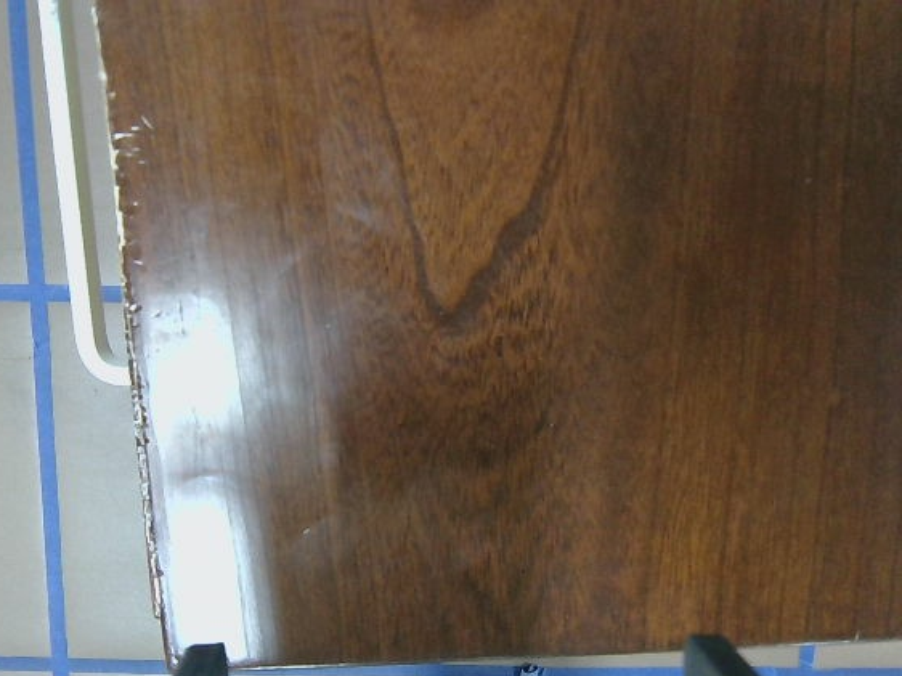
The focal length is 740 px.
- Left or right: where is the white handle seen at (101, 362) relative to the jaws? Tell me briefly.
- Left for the white handle seen at (101, 362).
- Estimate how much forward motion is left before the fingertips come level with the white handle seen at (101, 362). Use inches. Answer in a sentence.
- That'd be 5.2 in.
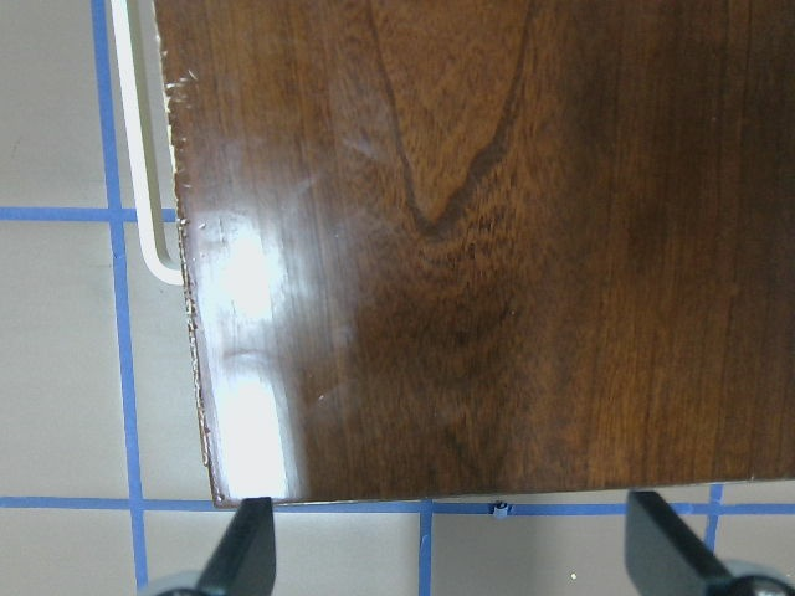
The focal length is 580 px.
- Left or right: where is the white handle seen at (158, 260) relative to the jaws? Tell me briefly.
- Left for the white handle seen at (158, 260).
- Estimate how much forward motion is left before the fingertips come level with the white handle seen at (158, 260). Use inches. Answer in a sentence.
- That'd be 5.1 in.
